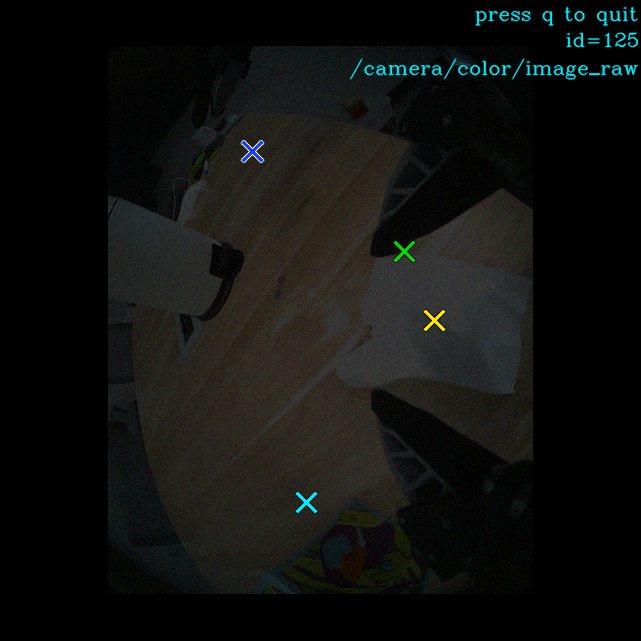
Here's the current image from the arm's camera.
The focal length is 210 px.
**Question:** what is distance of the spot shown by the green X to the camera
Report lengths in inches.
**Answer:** Roughly 8.6 inches from the viewpoint.

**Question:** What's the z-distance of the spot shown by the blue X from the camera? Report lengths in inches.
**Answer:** 19.6 inches or so.

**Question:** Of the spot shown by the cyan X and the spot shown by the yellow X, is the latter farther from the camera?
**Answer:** No

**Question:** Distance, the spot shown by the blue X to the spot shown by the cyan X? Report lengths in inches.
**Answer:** About 29.6 inches, straight-line.

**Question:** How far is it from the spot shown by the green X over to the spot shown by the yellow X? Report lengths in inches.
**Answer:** 3.2 inches or so.

